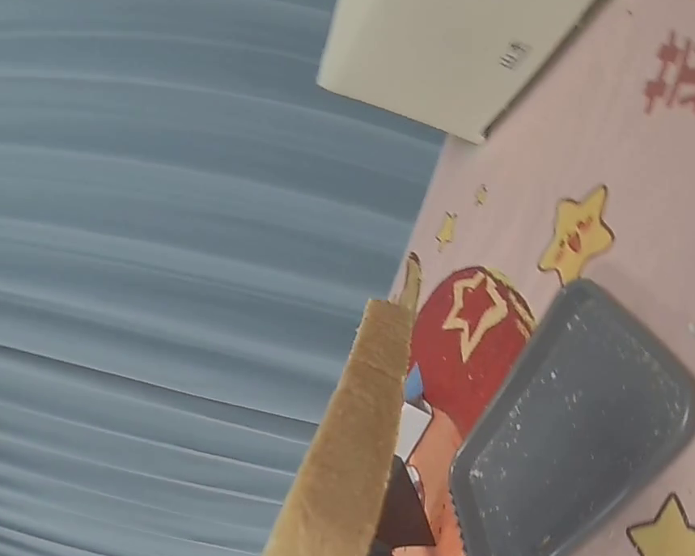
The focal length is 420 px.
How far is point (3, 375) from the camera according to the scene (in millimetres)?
1091

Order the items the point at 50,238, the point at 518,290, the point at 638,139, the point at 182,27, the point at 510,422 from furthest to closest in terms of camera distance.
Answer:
the point at 50,238 → the point at 182,27 → the point at 518,290 → the point at 510,422 → the point at 638,139

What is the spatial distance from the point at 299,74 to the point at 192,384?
0.851 metres

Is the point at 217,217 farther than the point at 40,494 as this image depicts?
No

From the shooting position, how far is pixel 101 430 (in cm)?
120.1

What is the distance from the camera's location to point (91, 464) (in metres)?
1.265

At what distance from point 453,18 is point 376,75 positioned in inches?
3.18

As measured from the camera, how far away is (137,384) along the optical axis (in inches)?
44.78

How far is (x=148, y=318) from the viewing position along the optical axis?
3.520 ft

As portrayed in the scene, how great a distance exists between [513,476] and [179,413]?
1.185 m

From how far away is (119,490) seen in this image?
1329 millimetres

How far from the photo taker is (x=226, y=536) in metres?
1.472

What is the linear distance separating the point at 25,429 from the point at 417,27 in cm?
166.2

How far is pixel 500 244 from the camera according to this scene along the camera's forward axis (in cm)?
32.3

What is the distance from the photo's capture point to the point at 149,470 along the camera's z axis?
1.294m

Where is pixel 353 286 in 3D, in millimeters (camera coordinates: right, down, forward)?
(15, 21, 1075)

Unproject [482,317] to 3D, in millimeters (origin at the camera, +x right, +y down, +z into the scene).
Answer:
(102, 27, 317)

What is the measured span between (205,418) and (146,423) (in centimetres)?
21.4

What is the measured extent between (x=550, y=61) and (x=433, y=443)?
31.2cm

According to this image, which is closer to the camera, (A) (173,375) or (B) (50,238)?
(B) (50,238)

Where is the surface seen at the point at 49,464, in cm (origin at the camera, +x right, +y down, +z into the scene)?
(-115.4, 67.5, 126.1)

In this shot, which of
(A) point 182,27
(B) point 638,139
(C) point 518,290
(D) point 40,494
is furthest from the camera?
(D) point 40,494

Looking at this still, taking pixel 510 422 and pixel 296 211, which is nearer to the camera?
pixel 510 422
